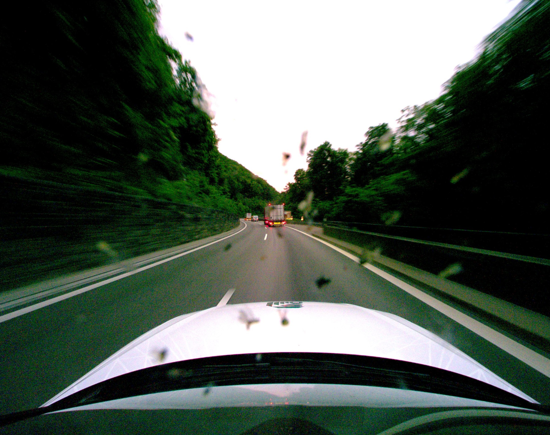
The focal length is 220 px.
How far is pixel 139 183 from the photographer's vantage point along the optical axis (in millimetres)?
18482

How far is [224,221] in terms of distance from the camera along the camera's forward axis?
86.3 feet

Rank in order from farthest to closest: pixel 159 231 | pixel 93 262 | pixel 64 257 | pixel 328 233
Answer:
pixel 328 233
pixel 159 231
pixel 93 262
pixel 64 257

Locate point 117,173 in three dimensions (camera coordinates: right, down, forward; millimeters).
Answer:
(-10452, -2921, 15194)

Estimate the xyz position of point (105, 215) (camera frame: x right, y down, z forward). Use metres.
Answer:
(-5.93, -0.06, 8.01)

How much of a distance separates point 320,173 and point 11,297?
67.1 meters

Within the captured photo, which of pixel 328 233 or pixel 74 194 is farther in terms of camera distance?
pixel 328 233

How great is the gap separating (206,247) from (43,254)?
7.44 metres

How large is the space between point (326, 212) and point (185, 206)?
43274mm

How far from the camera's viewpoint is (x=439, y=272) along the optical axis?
5033 mm

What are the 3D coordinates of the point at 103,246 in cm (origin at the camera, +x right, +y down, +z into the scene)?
(-582, 97, 778)

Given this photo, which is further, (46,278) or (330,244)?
(330,244)

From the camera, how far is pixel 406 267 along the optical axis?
231 inches

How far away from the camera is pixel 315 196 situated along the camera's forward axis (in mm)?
68729

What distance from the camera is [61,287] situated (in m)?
5.51

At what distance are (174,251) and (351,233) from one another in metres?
9.15

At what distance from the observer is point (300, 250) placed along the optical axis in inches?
400

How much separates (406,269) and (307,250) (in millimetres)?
4805

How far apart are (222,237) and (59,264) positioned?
1370 centimetres

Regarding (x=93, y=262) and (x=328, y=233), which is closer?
(x=93, y=262)

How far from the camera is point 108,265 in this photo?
7.81m

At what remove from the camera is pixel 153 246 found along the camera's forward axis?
1077 centimetres

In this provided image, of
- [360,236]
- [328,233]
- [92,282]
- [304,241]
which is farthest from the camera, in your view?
[328,233]
